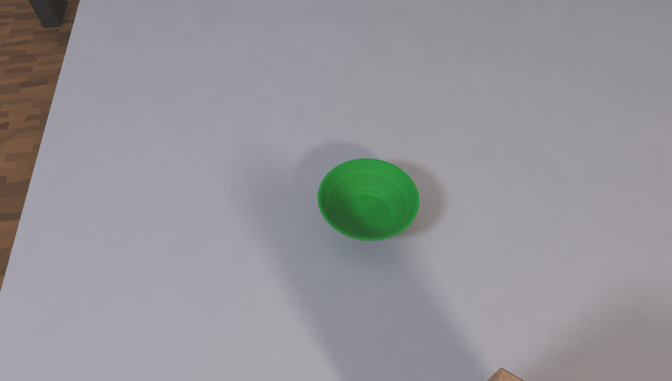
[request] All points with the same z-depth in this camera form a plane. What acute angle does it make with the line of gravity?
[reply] 53°
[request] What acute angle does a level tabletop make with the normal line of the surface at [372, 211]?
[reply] 90°
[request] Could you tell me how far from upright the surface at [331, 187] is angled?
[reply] 34°
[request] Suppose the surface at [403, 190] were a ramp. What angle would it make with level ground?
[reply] 55°
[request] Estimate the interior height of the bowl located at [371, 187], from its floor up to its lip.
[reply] 2.6 centimetres
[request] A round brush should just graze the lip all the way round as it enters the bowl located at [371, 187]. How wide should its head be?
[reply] 7.9 centimetres
